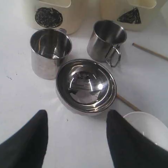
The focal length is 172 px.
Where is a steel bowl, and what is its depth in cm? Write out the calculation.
Position in the image: (86, 85)
Endpoints: (56, 86), (116, 86)
Span in the image = 116 - 56 = 60 px
Actual span ≈ 11.4 cm
Distance from the camera = focal length * actual span / span in the image = 172 * 11.4 / 60 = 32.7 cm
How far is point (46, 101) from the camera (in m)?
0.35
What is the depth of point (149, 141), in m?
0.08
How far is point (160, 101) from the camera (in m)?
0.41
